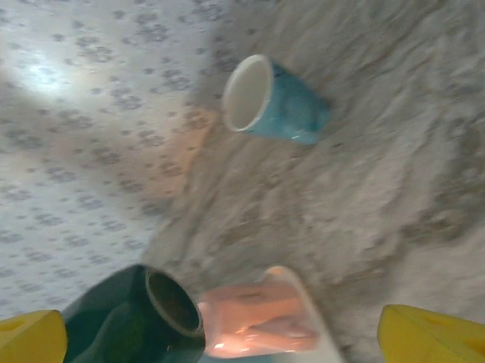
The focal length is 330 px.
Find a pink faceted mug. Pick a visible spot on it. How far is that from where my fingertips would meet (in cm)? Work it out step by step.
Where the fingertips would meet: at (222, 324), depth ≈ 9.3 cm
Pink faceted mug: at (255, 319), depth ≈ 33.7 cm
Forward = object depth − fingertip depth = 33.7 − 9.3 = 24.4 cm
Right of the fingertips ≈ 3.7 cm
Down from the fingertips ≈ 8.7 cm
Distance = √(forward² + right² + down²) = √(24.4² + 3.7² + 8.7²) = 26.2 cm
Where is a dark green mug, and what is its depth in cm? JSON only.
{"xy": [136, 334], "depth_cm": 16.0}
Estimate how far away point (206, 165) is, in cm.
60.8
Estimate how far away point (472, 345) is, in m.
0.070
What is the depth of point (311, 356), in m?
0.360
